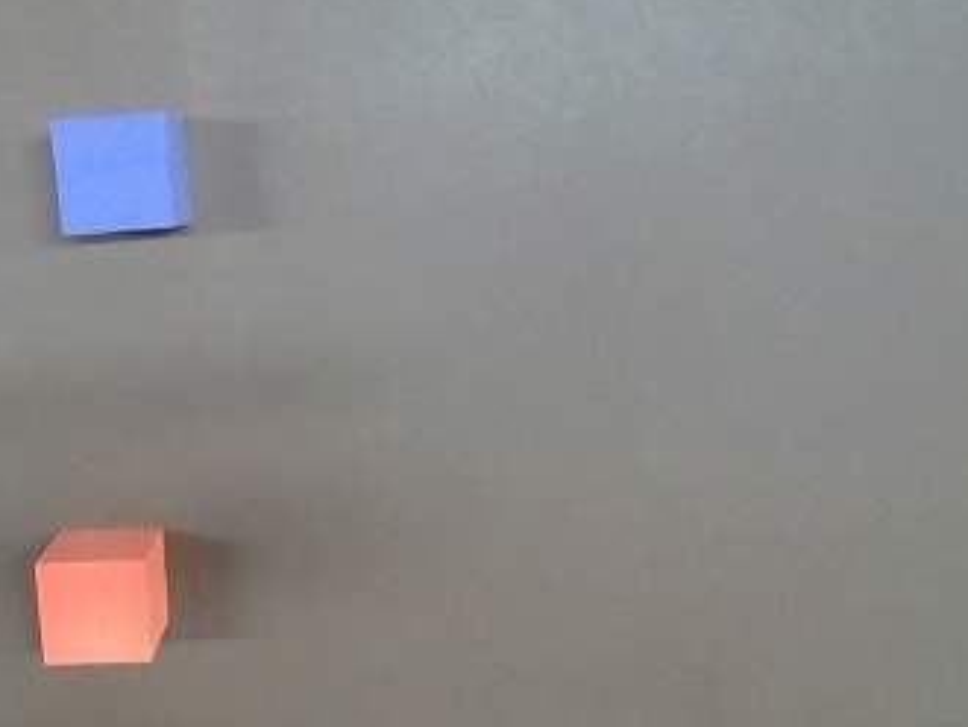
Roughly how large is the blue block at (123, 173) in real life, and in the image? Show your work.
Physical size ≈ 6.8 cm
Endpoints: (57, 179), (186, 168)
Size in the image = √((186 − 57)² + (179 − 168)²) = 129 px
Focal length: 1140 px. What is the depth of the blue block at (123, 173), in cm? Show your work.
Depth = focal length × physical size / size in the image = 1140 × 6.8 / 129 = 60.1 cm
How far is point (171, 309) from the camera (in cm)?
66.5
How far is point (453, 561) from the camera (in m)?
0.689
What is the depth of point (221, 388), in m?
0.672
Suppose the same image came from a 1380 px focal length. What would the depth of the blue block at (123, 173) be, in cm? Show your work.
Depth = focal length × physical size / size in the image = 1380 × 6.8 / 129 = 72.7 cm
